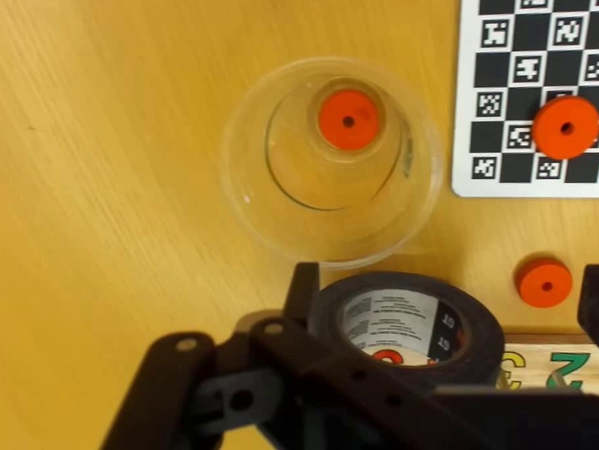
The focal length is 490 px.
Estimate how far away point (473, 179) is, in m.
0.315
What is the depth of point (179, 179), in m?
0.330
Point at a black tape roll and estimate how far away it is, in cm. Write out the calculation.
Position in the image: (371, 305)
Edge pixels: (328, 286), (500, 368)
Size in pixels = √((500 - 328)² + (368 - 286)²) = 191 px
Real size ≈ 12.0 cm
Depth = focal length × real size / size in pixels = 490 × 12.0 / 191 = 30.8 cm
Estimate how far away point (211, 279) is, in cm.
36.1
